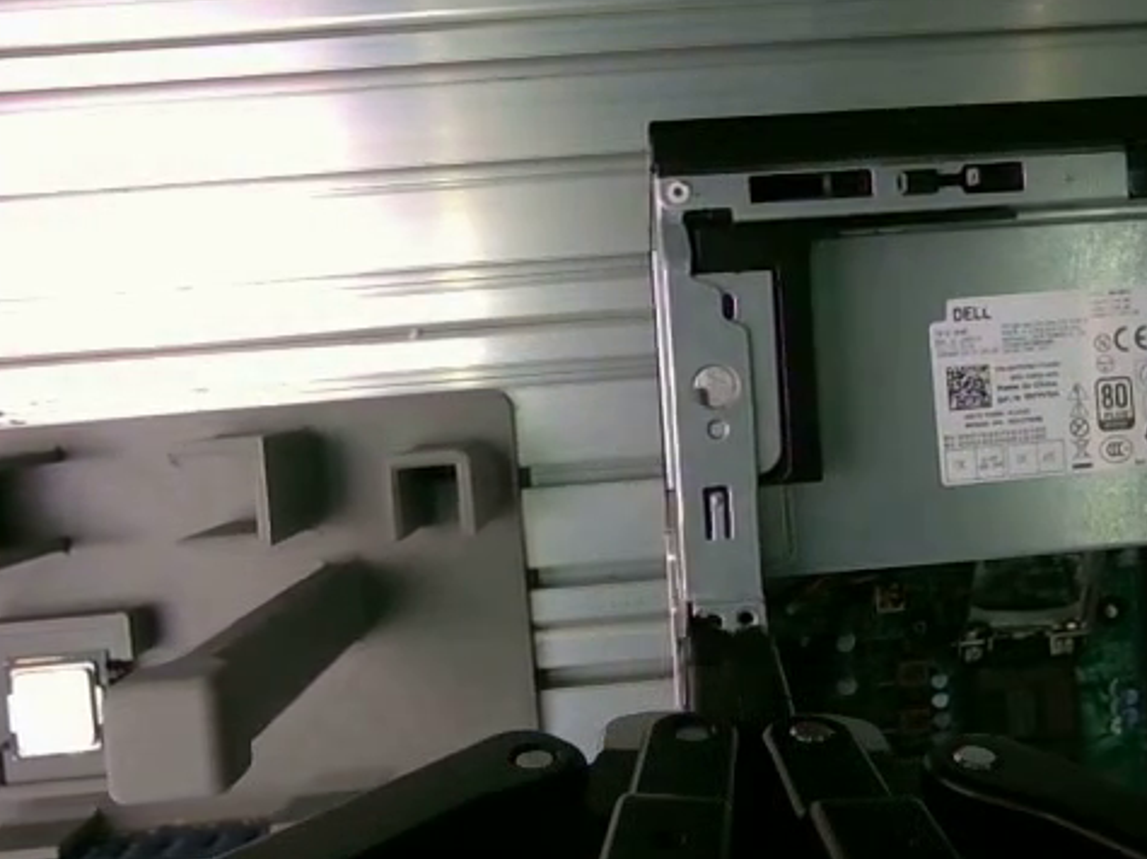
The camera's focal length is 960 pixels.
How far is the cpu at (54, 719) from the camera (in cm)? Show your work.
True size ≈ 3.5 cm
Endpoints: (54, 662), (54, 756)
Size in pixels = 756 - 662 = 94 px
Depth = focal length · true size / size in pixels = 960 · 3.5 / 94 = 35.7 cm
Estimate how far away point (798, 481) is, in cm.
20.8
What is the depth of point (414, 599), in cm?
36.6
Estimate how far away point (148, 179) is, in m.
0.37
